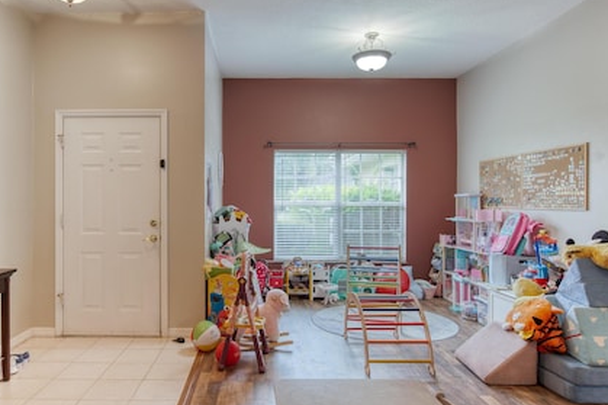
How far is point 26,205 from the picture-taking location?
3.48 meters

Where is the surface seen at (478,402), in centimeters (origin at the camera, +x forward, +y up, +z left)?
(282, -125, -106)

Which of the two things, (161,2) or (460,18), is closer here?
(161,2)

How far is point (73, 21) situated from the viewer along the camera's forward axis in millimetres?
3636

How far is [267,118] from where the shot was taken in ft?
19.1

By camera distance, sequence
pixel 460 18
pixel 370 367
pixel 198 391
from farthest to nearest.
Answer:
1. pixel 460 18
2. pixel 370 367
3. pixel 198 391

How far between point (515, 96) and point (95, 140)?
14.2ft

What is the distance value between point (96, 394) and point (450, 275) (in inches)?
173

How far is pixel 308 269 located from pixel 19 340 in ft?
11.0

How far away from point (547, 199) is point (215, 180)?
332cm

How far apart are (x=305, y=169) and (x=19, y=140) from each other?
3529 millimetres

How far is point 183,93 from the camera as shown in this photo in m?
3.76

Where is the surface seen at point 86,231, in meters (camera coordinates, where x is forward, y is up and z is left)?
(3.64, -0.27, 1.98)

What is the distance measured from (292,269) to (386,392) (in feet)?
13.0

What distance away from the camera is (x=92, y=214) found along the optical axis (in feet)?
11.9

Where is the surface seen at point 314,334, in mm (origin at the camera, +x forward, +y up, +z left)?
(4042, -1243, -73)

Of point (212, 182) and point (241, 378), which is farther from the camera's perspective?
point (212, 182)

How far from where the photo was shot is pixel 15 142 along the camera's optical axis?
332 cm

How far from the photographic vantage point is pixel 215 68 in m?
4.87

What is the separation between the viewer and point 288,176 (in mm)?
5897

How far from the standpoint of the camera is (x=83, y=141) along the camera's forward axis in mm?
3636

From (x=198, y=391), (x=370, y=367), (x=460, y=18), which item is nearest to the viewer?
(x=198, y=391)

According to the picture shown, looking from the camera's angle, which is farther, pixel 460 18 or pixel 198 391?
pixel 460 18
